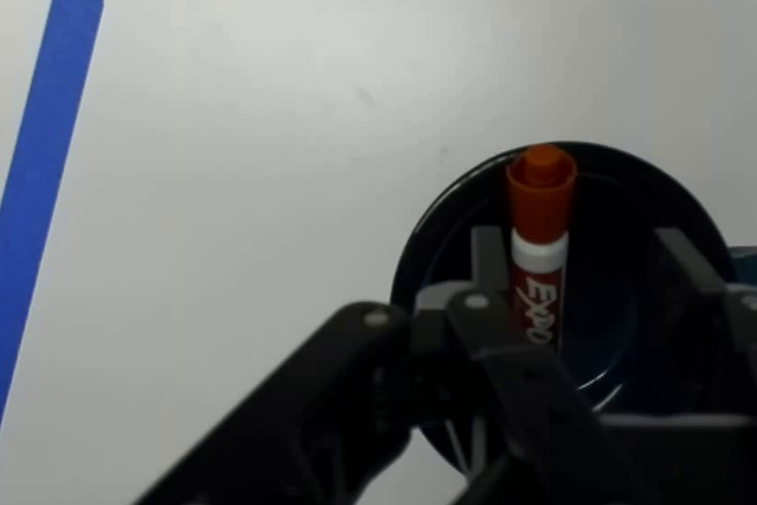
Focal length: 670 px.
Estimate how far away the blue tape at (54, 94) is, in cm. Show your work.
Actual span ≈ 2.3 cm
Opposite edges: (4, 187), (55, 200)
Span in pixels = √((55 − 4)² + (200 − 187)²) = 53 px
Distance = focal length × actual span ÷ span in pixels = 670 × 2.3 ÷ 53 = 29.1 cm
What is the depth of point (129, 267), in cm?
28.6
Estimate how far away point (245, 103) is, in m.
0.291
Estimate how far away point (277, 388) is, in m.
0.101
